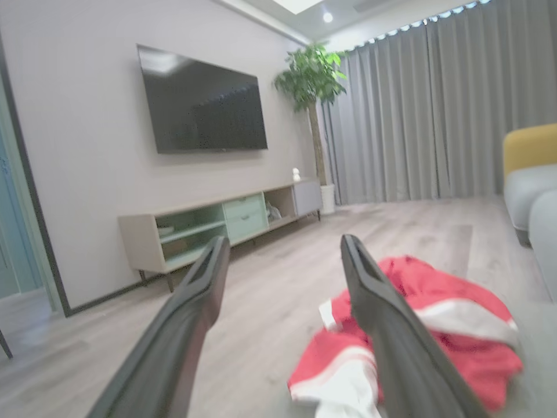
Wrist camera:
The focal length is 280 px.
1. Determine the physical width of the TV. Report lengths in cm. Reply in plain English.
I'd say 71 cm.
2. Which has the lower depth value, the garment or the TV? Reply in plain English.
The garment sits closer.
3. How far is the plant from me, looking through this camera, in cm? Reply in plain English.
Roughly 310 cm.
